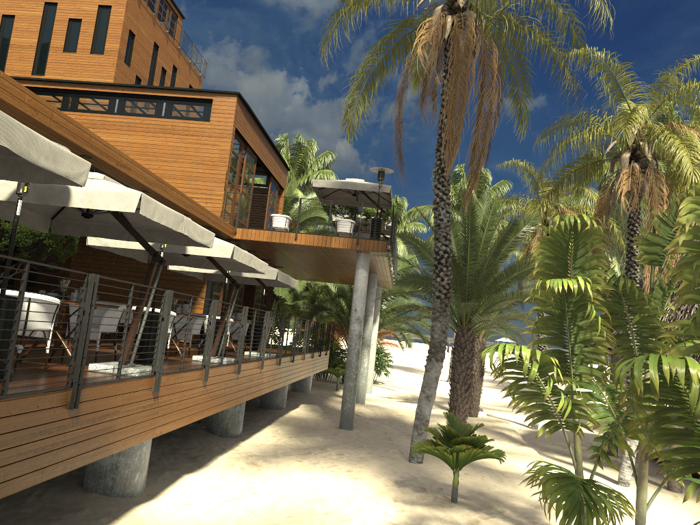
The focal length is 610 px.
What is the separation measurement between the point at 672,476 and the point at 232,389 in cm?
726

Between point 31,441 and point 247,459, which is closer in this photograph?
point 31,441

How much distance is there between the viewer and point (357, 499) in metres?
9.24

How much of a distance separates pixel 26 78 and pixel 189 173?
5762 millimetres

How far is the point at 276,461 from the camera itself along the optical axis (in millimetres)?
11282

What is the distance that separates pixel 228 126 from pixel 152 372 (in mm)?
11387

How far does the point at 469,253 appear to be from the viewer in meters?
14.3

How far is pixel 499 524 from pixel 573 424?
3044 millimetres

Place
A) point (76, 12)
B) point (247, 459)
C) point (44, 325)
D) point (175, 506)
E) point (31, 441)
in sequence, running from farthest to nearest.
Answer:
point (76, 12), point (247, 459), point (175, 506), point (44, 325), point (31, 441)

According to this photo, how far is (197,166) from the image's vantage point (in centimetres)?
1694

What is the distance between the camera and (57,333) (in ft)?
22.6

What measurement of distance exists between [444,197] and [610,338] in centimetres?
719

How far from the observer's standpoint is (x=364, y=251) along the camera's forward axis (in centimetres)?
1667

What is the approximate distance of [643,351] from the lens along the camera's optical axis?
23.5ft

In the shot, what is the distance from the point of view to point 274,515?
7.72 m

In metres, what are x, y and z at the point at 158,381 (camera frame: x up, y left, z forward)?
(-1.48, 2.18, 6.90)

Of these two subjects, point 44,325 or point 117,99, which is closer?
point 44,325

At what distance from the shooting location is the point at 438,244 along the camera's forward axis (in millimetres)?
13072

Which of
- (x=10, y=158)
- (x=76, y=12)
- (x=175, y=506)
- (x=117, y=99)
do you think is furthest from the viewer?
(x=76, y=12)

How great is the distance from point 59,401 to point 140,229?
3.83 meters

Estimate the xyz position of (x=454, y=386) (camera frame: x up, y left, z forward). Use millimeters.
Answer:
(-3170, -2452, 14163)

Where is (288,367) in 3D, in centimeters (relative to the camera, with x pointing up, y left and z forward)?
(-292, 153, 1518)

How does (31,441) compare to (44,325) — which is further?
(44,325)
